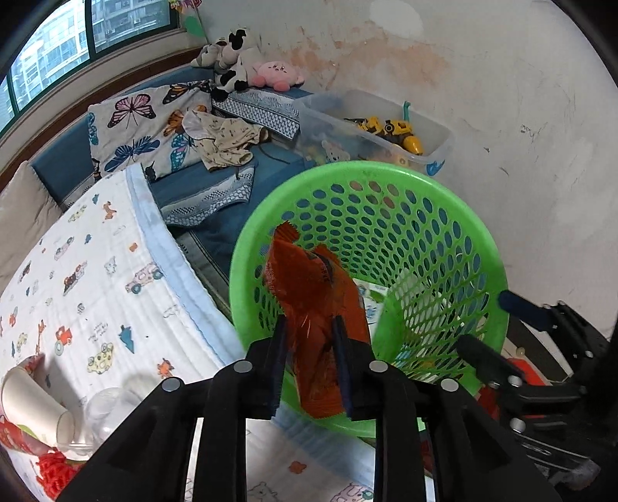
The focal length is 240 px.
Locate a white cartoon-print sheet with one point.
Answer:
(96,290)

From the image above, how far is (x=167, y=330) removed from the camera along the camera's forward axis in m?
0.184

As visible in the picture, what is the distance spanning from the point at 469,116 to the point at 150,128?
45.49 inches

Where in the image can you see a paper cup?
[34,405]

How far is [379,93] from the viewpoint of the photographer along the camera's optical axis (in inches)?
25.78

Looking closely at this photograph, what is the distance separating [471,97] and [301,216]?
68.0 centimetres

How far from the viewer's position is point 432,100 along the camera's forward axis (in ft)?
1.796

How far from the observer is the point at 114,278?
0.207m

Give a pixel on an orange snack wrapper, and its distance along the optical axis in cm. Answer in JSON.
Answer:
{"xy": [309, 285], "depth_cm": 11.9}

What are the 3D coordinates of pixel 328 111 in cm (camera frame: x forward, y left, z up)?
(71.6, -7.2, 53.5)

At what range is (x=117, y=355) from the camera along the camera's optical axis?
0.163m

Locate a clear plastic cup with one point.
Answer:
(104,409)

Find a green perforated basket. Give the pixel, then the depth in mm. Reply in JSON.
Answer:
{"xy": [455, 216], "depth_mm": 232}

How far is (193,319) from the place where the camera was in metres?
0.192

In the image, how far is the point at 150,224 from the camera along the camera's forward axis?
0.249 meters

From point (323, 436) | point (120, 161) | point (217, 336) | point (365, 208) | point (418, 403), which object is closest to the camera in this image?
point (418, 403)

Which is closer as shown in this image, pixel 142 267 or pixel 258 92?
pixel 142 267

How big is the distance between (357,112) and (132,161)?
0.894 meters

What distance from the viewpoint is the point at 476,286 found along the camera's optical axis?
21.7cm

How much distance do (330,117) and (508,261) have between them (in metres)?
0.810

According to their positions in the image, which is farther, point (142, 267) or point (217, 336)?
point (142, 267)

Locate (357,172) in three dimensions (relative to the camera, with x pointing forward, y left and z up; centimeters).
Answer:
(25.3, -5.7, 10.3)
